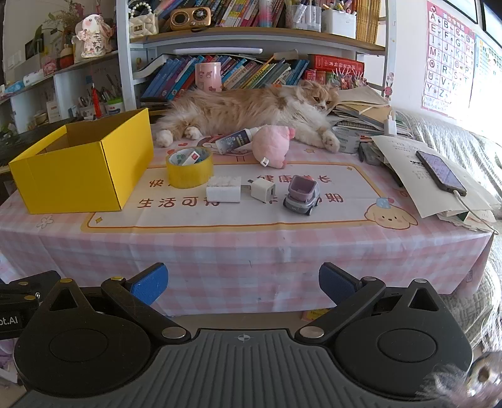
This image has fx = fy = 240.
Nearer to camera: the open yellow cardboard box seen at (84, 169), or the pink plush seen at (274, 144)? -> The open yellow cardboard box.
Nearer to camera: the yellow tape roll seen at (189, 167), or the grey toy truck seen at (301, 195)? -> The grey toy truck.
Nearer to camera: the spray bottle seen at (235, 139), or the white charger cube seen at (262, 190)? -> The white charger cube.
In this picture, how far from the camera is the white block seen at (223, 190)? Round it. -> Roughly 0.34 meters.
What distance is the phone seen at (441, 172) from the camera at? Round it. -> Roughly 0.34 meters.
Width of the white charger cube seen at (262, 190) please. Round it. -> Roughly 0.04 meters.
